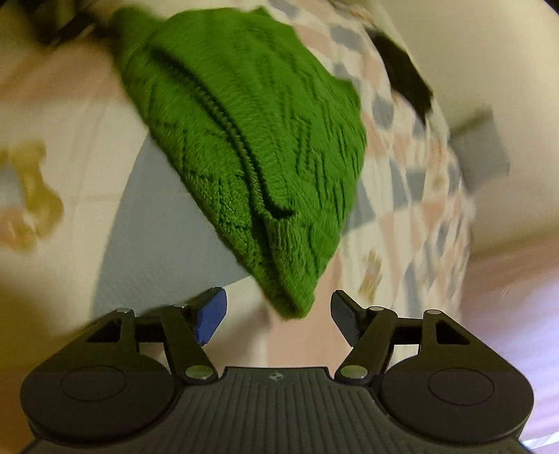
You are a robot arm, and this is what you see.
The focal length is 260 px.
Measured from the camera, the farther of pixel x=414, y=208 and pixel x=249, y=28 is pixel x=414, y=208.
The estimated depth of pixel x=125, y=145 from the camera is 125 mm.
The depth at pixel x=377, y=92 is 683 mm.
The camera is separated from pixel x=453, y=352 by 56 mm.
